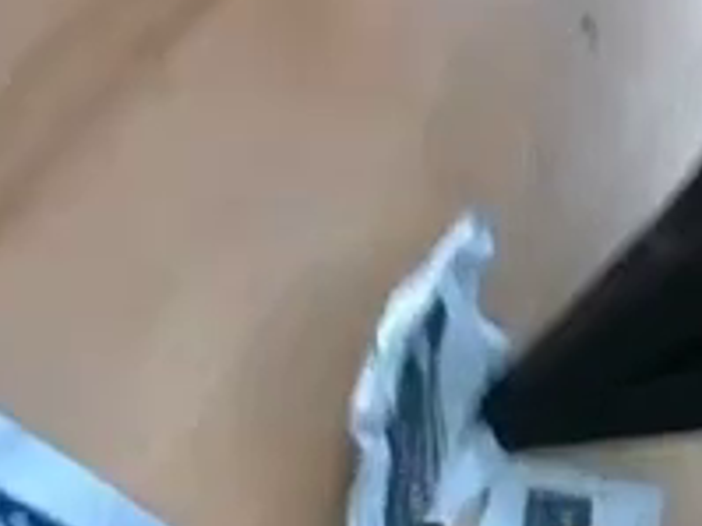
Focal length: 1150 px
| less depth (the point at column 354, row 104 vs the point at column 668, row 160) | the point at column 354, row 104 |
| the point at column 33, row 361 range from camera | 12.2 centimetres |
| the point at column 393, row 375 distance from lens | 16.3 centimetres |
